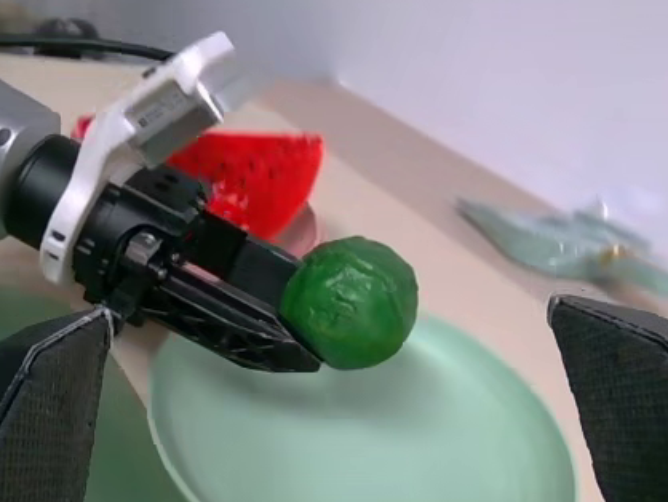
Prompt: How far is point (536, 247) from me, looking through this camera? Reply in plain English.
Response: Point (536, 247) has a depth from the camera of 57.1 cm.

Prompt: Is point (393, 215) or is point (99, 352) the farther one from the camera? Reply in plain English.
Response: In terms of distance to the camera, between point (393, 215) and point (99, 352) the larger belongs to point (393, 215).

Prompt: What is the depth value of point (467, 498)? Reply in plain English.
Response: The camera sees point (467, 498) at a depth of 27.1 cm.

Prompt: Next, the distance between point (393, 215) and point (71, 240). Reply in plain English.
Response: From point (393, 215) to point (71, 240) it is 35.5 cm.

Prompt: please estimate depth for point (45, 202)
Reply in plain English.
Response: Point (45, 202) lies at roughly 24.2 cm from the camera.

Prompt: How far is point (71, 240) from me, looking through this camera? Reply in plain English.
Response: The camera is separated from point (71, 240) by 23.6 cm.

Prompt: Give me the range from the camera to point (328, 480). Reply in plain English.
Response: Point (328, 480) has a depth from the camera of 25.6 cm.

